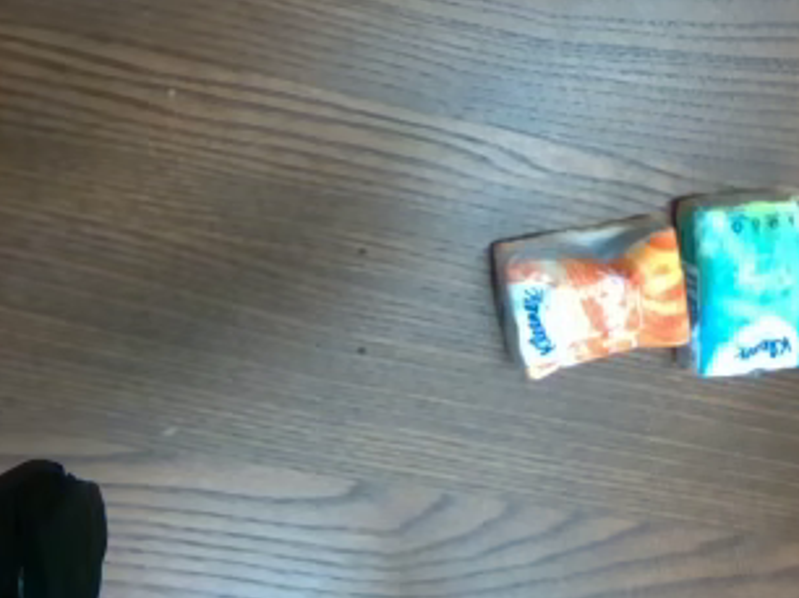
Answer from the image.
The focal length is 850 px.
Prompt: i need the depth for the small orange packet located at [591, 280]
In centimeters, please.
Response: 34.1 cm

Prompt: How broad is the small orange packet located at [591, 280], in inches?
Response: 2.9 in

